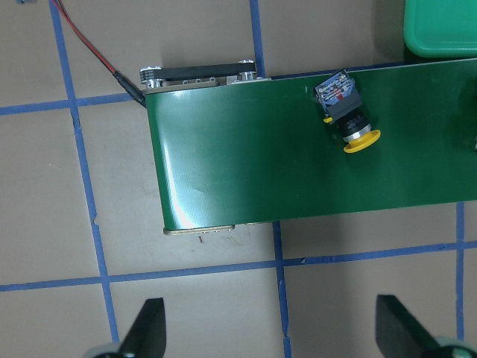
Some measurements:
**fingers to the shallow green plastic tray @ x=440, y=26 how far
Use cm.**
41.1 centimeters

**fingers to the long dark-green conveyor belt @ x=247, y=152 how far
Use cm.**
22.5 centimeters

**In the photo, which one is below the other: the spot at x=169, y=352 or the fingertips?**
the spot at x=169, y=352

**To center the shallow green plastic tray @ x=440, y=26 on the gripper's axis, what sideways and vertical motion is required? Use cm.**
right 22.2 centimeters, up 21.0 centimeters

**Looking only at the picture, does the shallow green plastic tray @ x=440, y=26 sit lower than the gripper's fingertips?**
no

